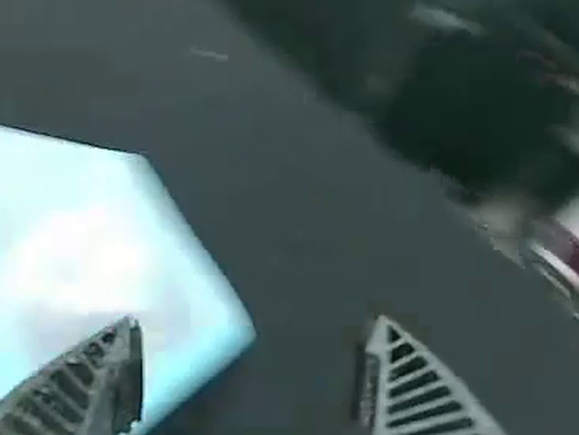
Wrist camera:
the spot at (530,138) depth value	155 centimetres
the spot at (203,363) depth value	34 centimetres
the spot at (257,151) distance from lens	46 centimetres
